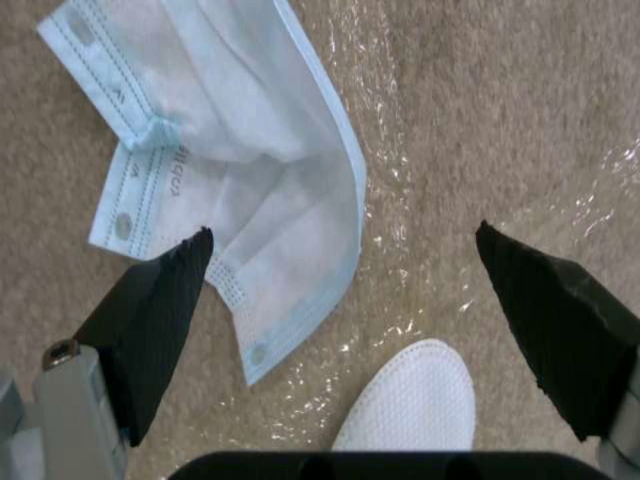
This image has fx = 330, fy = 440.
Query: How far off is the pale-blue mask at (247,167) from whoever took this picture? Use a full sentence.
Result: Along the camera's viewing axis, the pale-blue mask at (247,167) is 0.143 m out.
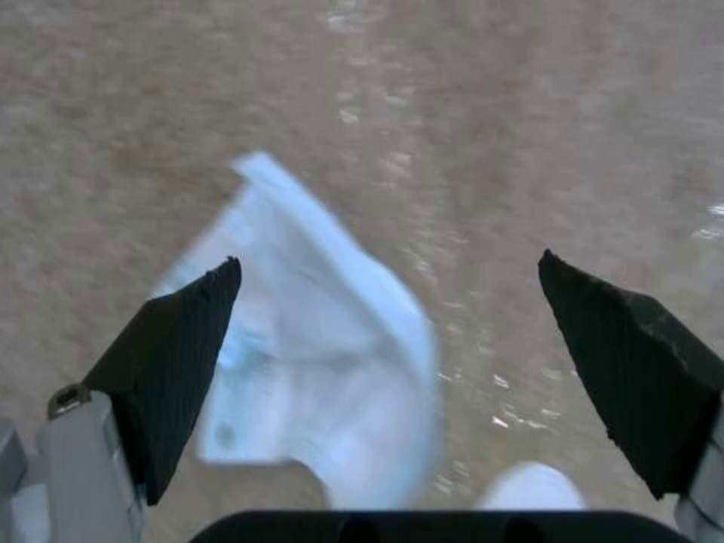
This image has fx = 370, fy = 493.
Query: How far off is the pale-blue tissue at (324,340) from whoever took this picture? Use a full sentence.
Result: Along the camera's viewing axis, the pale-blue tissue at (324,340) is 0.174 m out.
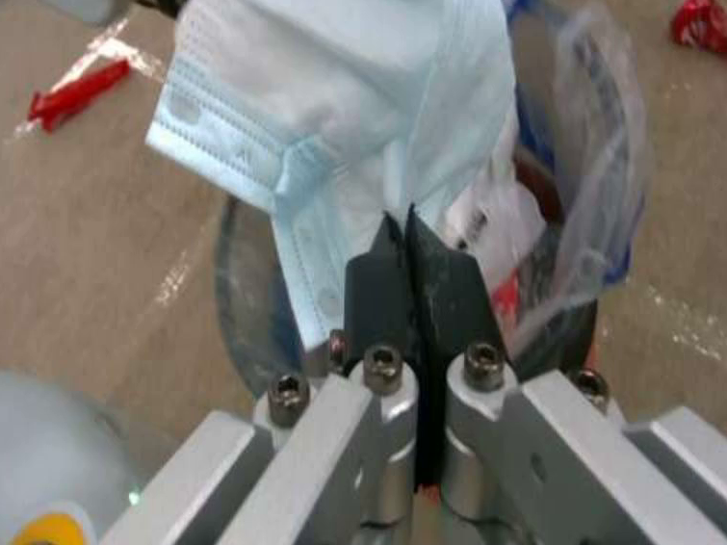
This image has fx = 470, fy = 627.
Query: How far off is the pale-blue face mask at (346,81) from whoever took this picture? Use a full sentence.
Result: Along the camera's viewing axis, the pale-blue face mask at (346,81) is 0.126 m out.
